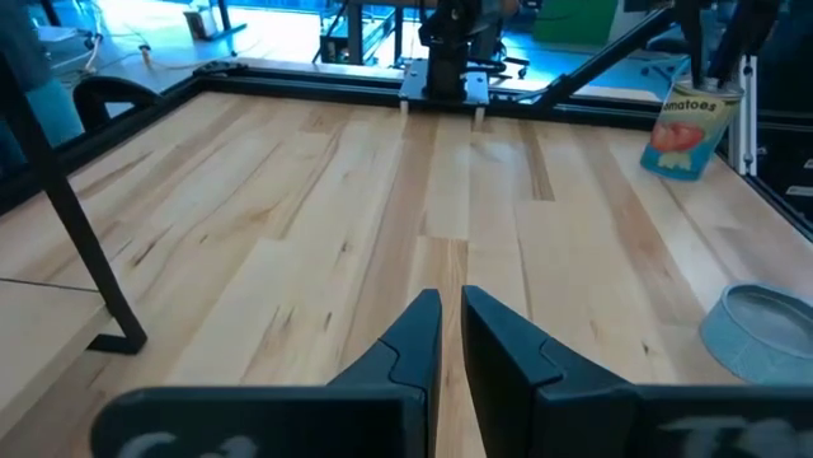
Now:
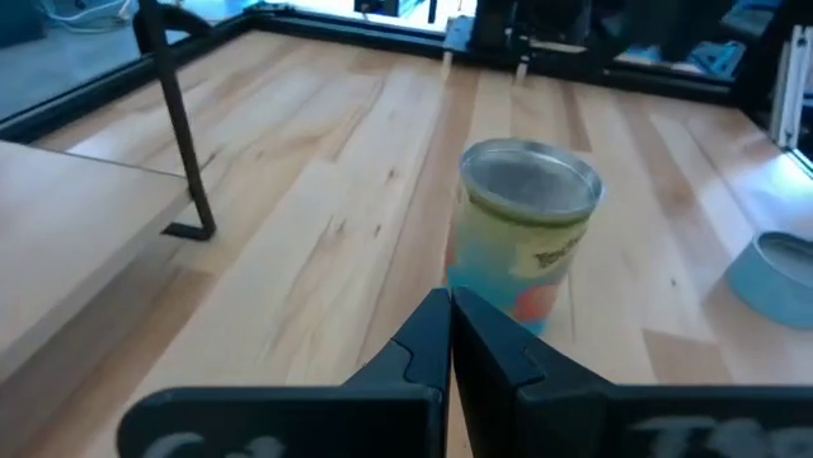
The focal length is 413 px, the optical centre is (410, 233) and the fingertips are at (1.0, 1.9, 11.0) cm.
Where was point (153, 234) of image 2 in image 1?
[71, 357]
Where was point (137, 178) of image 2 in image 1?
[46, 298]
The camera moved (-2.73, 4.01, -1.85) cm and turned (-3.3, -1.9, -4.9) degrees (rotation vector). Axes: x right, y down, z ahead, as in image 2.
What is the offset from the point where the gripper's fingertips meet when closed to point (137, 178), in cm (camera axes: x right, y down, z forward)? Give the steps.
Match in image 1: (46, 298)
Lens distortion: small
Corrected for the turn = (46, 298) rotated by (3.3, 1.9, 4.9) degrees = (68, 243)
Disparity in x = 68 - 137 = -69 px
Pixels from centre = 68 - 410 = -342 px
Depth = (focal length * move right - pixels from centre * move ahead) / disparity = (413 * (-2.73) - (-342) * (-1.85)) / (-69) = (-1127.49 - 632.7) / (-69) = -1760.19 / (-69) = 25.5 cm
Right of the camera = (x - centre x) * depth / focal length = (137 - 410) * 25.5 / 413 = -16.9 cm
Down from the camera = (y - centre y) * depth / focal length = (178 - 233) * 25.5 / 413 = -3.4 cm
From the fingertips = (right, down, depth) - fingertips = (-16.9, -3.4, 25.5) - (1.0, 1.9, 11.0) = (-17.9, -5.3, 14.5) cm
Would the fingertips close on that exact spot? no
